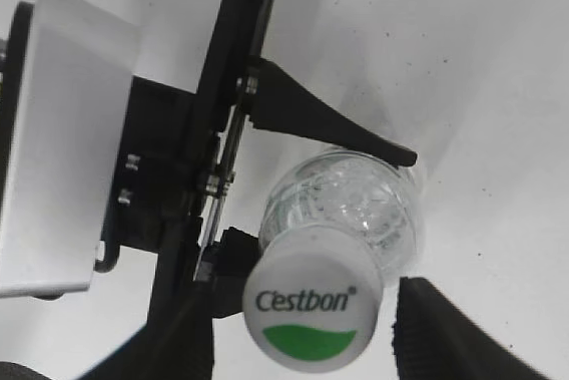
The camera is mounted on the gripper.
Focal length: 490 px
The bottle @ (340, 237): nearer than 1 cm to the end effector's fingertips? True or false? False
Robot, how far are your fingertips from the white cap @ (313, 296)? About 0.7 in
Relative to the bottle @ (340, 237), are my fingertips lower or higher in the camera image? Lower
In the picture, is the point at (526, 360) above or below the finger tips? Below
